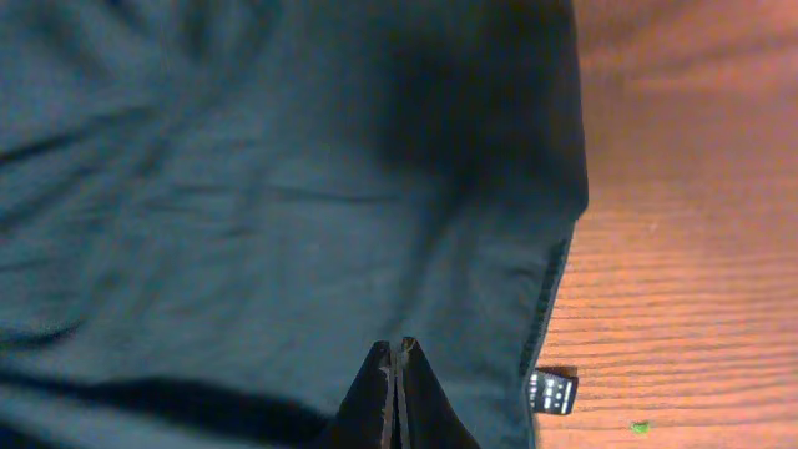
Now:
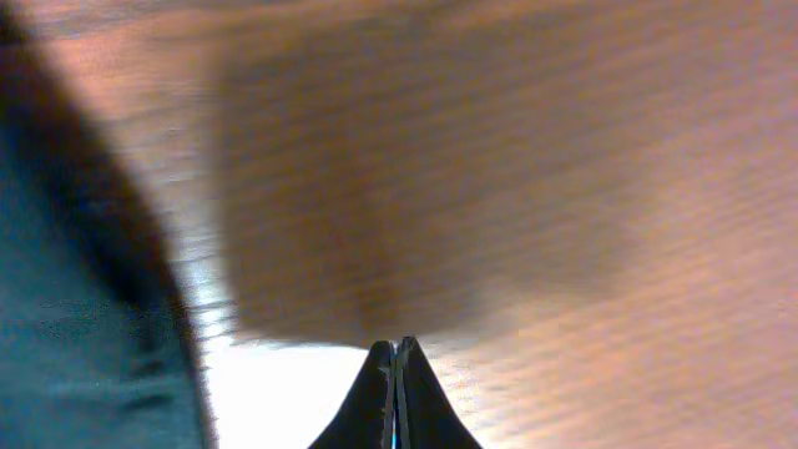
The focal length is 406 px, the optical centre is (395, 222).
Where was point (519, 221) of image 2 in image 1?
[638, 203]
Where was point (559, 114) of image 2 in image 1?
[676, 147]
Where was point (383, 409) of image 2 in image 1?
on the gripper
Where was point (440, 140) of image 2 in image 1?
[608, 143]
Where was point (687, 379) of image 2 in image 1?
[715, 342]
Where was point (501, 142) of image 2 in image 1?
[641, 154]
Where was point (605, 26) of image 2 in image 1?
[713, 107]
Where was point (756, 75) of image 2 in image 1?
[795, 156]
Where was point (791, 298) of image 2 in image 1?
[794, 306]
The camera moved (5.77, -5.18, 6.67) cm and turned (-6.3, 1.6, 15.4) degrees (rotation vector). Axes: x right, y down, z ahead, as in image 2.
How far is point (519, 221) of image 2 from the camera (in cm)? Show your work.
Same point in image 1: (638, 203)
Lens distortion: small
Without the rotation = (638, 203) rotated by (6.3, -1.6, -15.4) degrees = (608, 96)
Parallax in y = 96 - 221 = -125 px
Pixels from centre = 96 - 222 = -126 px
Depth = (focal length · move down - pixels from centre · move ahead) / parallax = (406 · (-5.18) - (-126) · 6.67) / (-125) = (-2103.08 - (-840.42)) / (-125) = -1262.66 / (-125) = 10.1 cm
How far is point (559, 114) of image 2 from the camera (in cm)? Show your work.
Same point in image 1: (676, 147)
Lens distortion: small
Without the rotation = (676, 147) rotated by (6.3, -1.6, -15.4) degrees = (633, 29)
Parallax in y = 29 - 114 = -85 px
Pixels from centre = 29 - 222 = -193 px
Depth = (focal length · move down - pixels from centre · move ahead) / parallax = (406 · (-5.18) - (-193) · 6.67) / (-85) = (-2103.08 - (-1287.31)) / (-85) = -815.77 / (-85) = 9.6 cm
